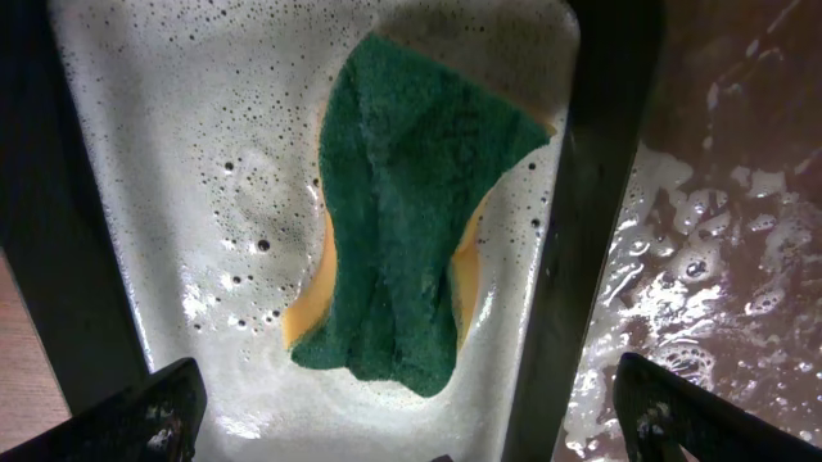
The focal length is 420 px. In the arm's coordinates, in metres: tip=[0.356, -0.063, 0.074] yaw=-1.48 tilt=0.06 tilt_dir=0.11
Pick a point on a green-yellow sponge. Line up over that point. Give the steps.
Green-yellow sponge: at (405, 218)
Where the gripper would land: (410, 274)
Error right in the image ~ -0.002 m
Error up in the image ~ 0.020 m
Image right, in the arm's axes = (cos(yaw), sin(yaw)) = (cos(-1.48), sin(-1.48)) = (0.091, -0.996)
Image up, in the arm's axes = (-sin(yaw), cos(yaw)) = (0.996, 0.091)
Move = error right * image right + error up * image up = -0.002 * (0.091, -0.996) + 0.020 * (0.996, 0.091) = (0.020, 0.004) m
Goal = tip + move = (0.356, -0.063) + (0.020, 0.004) = (0.376, -0.059) m
Distance to move = sqrt(0.020**2 + 0.004**2) = 0.02040 m
Lined up before the move (within 0.02 m)? 0.02040 >= 0.02, so no
